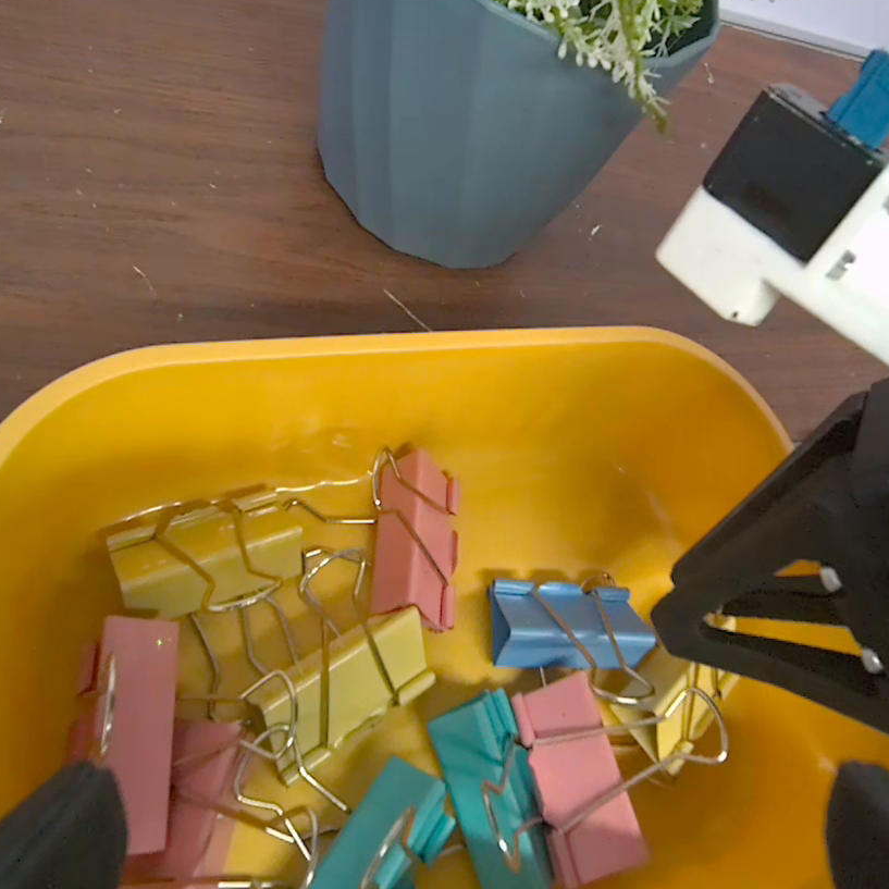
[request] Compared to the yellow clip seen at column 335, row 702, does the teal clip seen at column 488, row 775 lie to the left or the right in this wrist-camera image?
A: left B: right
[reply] B
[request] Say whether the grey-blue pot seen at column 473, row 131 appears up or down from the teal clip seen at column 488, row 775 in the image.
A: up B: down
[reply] A
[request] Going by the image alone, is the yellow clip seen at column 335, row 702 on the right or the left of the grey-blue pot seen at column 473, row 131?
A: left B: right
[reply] A
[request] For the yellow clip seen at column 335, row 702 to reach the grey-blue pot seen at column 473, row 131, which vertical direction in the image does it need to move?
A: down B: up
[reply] B
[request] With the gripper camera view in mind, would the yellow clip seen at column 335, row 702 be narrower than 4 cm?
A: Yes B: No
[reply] A
